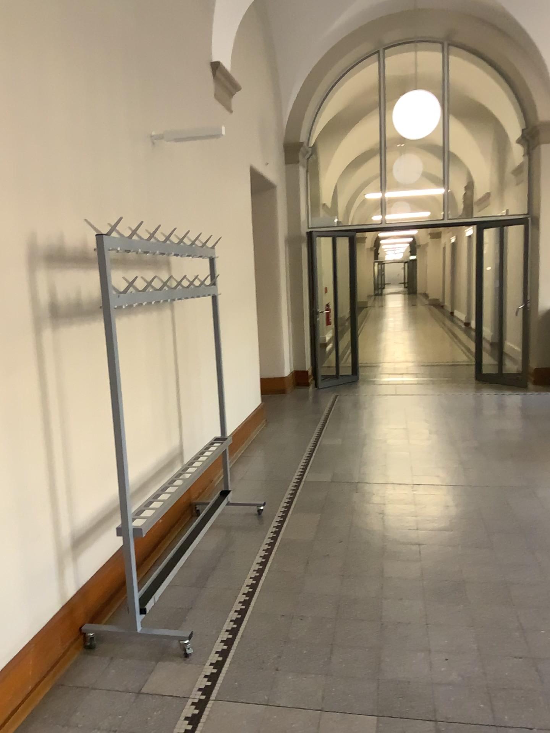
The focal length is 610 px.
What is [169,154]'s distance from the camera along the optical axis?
13.1ft

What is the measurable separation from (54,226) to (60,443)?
920mm

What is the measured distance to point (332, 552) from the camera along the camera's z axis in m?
3.41

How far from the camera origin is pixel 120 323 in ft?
10.8

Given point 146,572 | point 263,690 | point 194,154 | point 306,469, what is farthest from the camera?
point 306,469

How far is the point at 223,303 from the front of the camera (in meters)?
4.99

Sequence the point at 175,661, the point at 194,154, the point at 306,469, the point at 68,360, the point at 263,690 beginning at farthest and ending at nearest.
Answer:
1. the point at 306,469
2. the point at 194,154
3. the point at 68,360
4. the point at 175,661
5. the point at 263,690

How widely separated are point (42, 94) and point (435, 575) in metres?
2.87

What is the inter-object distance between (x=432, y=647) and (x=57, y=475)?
1.71 metres

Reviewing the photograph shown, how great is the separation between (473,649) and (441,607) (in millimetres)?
323

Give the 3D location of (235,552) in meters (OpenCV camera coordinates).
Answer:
(-0.22, 1.11, 3.46)

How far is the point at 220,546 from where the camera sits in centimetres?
354

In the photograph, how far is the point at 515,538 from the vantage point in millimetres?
3457

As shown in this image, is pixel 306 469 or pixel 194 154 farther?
pixel 306 469

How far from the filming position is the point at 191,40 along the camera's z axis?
4.42 meters

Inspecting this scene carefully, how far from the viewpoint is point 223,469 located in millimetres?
4625

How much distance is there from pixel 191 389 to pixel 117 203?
4.91ft

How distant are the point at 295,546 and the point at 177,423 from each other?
1098mm

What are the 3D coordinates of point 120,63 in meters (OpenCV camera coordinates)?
(-0.81, -1.57, 3.22)

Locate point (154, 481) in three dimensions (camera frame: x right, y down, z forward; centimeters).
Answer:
(-70, 72, 358)

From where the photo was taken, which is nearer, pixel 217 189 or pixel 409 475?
pixel 409 475

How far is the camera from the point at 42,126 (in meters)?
2.47

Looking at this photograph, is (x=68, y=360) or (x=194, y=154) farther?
(x=194, y=154)
